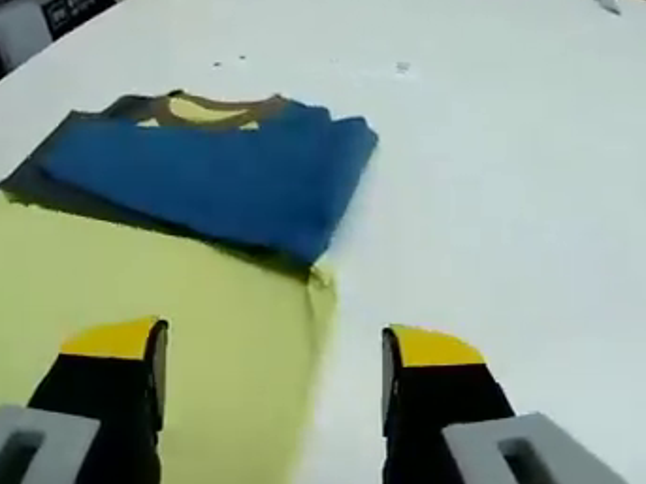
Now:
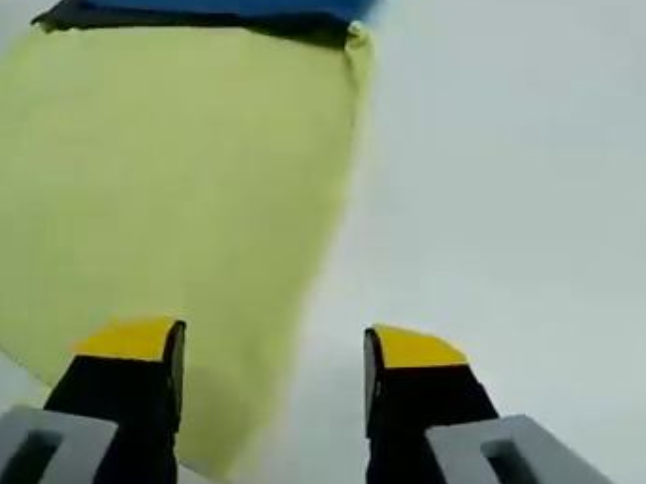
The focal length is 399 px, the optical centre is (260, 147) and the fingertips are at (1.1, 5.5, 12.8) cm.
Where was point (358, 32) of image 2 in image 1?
[322, 274]
